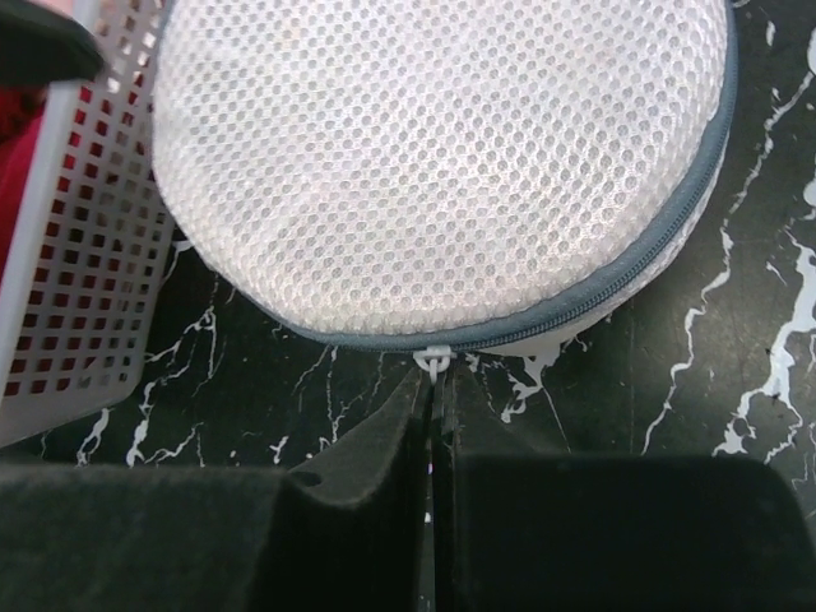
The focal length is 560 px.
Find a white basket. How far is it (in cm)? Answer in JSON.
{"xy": [61, 360], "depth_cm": 26.3}
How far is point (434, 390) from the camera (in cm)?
12.7
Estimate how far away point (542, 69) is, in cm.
13.9
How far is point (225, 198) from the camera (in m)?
0.146
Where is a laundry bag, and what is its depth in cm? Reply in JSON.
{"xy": [436, 162], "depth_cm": 14.0}
